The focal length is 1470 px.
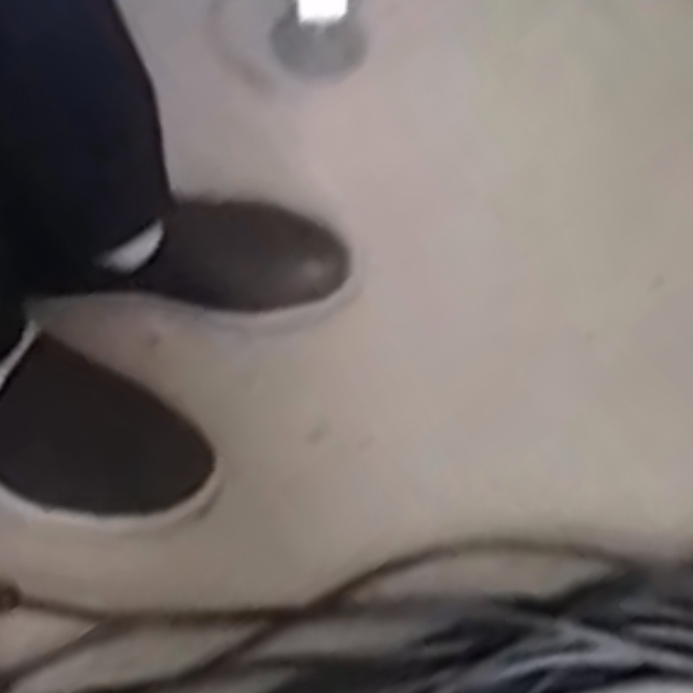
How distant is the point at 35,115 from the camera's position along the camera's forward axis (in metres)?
0.92

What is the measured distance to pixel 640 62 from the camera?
122.2cm

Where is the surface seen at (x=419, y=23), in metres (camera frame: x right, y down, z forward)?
(0.062, -0.274, 1.238)

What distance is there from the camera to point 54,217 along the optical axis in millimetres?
961

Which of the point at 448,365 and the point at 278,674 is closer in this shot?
the point at 278,674

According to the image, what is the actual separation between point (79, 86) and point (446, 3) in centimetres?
44.2

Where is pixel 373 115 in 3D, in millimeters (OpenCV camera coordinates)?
(22, -187, 1189)

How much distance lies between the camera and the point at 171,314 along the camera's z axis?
1034 mm

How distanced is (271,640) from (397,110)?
487 millimetres

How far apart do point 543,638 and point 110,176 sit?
0.40 m

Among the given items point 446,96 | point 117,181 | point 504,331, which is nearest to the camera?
point 117,181

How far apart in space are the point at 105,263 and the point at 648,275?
0.40 m

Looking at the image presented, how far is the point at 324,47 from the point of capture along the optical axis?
47.58 inches

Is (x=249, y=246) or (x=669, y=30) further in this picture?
(x=669, y=30)

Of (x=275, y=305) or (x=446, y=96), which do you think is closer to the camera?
(x=275, y=305)

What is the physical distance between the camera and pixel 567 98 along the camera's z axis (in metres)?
1.20

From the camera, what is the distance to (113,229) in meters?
0.98

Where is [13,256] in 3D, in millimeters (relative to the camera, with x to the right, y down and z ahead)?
(-216, -59, 970)

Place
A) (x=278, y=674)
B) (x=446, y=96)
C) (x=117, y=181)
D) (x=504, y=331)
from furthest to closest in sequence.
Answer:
(x=446, y=96) > (x=504, y=331) > (x=117, y=181) > (x=278, y=674)

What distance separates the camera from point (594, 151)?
1.17m

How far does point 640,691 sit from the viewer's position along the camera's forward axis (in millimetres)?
865

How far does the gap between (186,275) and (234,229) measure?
47 millimetres

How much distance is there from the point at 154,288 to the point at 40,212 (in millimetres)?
111
